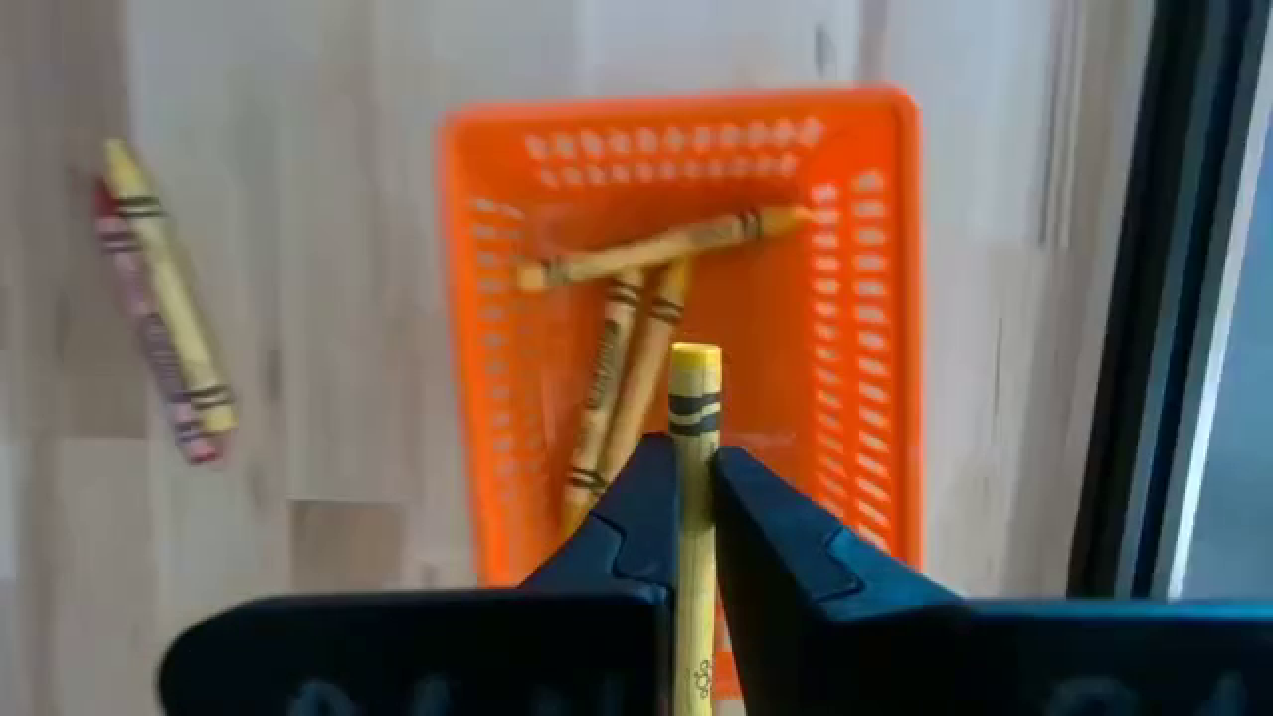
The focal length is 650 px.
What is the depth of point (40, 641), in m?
0.215
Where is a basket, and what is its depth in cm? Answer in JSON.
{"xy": [571, 176], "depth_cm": 17.9}
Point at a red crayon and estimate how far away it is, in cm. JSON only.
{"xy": [122, 247], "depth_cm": 19.8}
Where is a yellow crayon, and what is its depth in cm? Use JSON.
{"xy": [134, 195], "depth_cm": 19.3}
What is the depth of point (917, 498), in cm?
16.9
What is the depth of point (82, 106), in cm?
19.3
